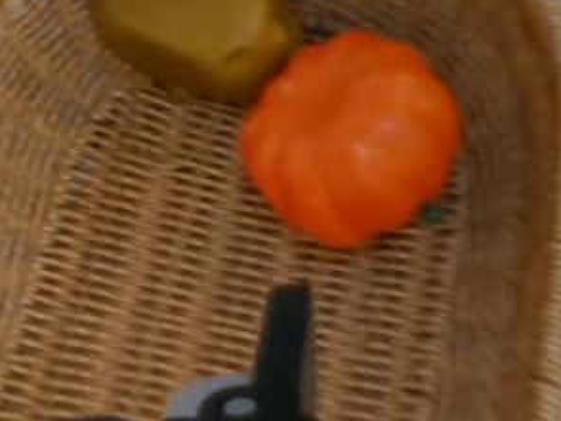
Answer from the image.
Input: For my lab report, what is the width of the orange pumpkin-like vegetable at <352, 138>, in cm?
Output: 7.7 centimeters
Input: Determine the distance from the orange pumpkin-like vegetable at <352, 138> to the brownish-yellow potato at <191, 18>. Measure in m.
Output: 0.086 meters
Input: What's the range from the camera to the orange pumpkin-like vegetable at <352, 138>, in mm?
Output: 399 millimeters
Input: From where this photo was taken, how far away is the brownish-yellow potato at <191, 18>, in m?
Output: 0.439 meters
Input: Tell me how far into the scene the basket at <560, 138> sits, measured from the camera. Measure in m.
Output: 0.385 meters
